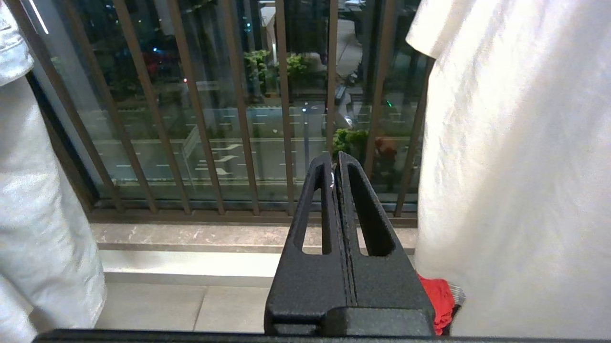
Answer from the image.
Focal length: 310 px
* **measured depth of the surface at x=244, y=216:** 1178 mm
* **the surface at x=143, y=155 camera distance:** 1128 mm
* **line length the surface at x=285, y=168 to the surface at x=117, y=100:** 593 mm
* **estimated depth of the surface at x=313, y=71:** 879 mm
* **the surface at x=127, y=78 range from camera:** 948 mm
* **the surface at x=153, y=288 depth value:** 1240 mm
* **the surface at x=117, y=100 depth value:** 1005 mm
